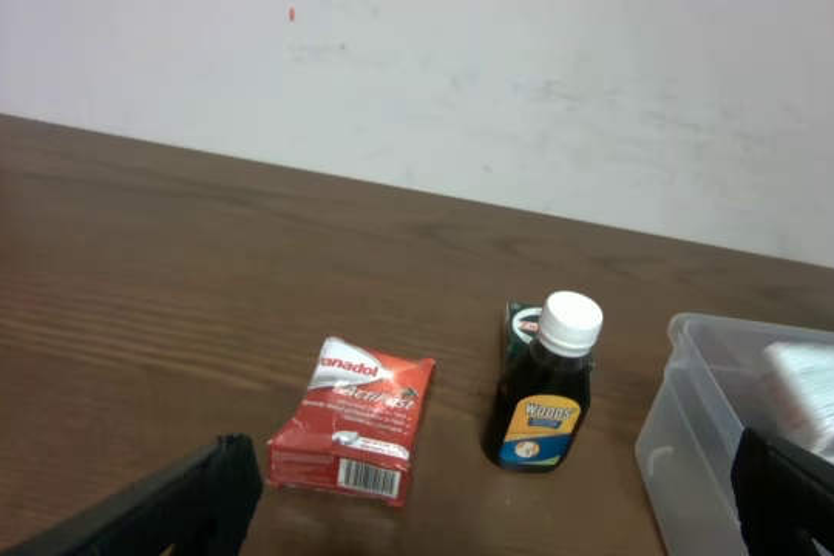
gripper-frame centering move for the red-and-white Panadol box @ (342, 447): left by 7 centimetres / down by 11 centimetres
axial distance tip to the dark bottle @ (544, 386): 14 centimetres
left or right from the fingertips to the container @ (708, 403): right
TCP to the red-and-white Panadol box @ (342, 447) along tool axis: 11 centimetres
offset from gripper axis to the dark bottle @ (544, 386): right by 3 centimetres / down by 9 centimetres
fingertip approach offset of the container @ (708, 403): 12 centimetres
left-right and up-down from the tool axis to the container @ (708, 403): right by 11 centimetres / down by 9 centimetres
